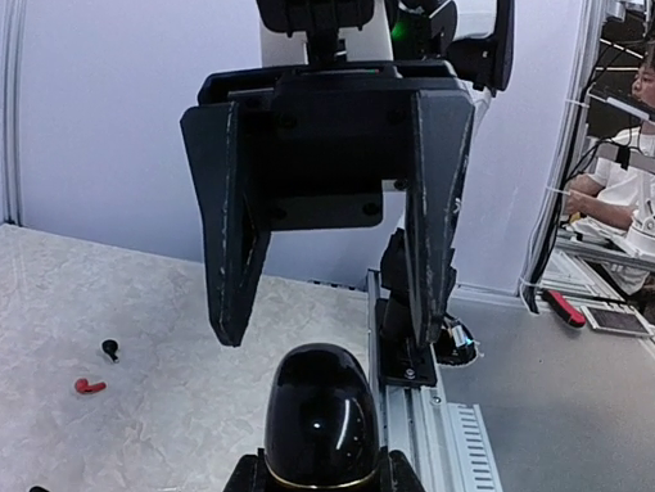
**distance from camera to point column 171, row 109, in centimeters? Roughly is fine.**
Around 71 centimeters.

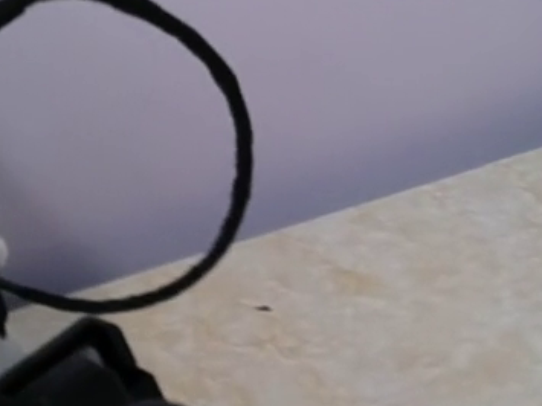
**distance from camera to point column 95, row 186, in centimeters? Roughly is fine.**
Around 67 centimeters.

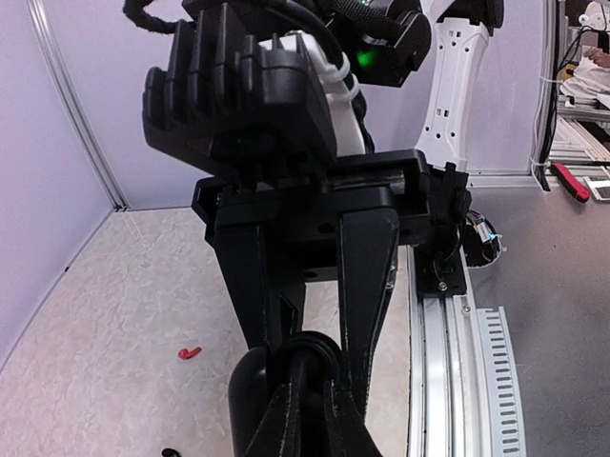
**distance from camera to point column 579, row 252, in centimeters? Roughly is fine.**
Around 41 centimeters.

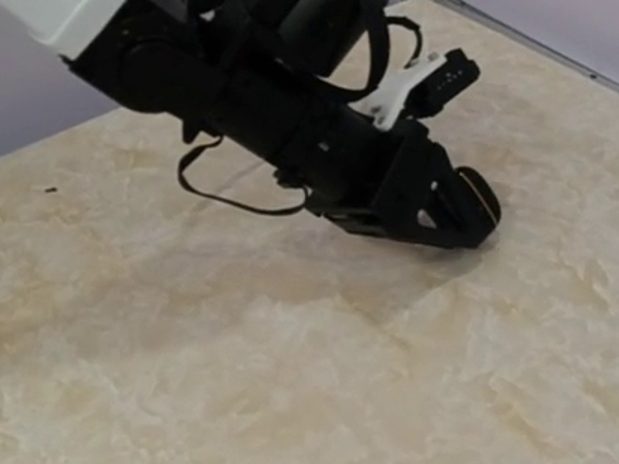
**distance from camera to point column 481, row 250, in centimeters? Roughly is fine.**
Around 54 centimeters.

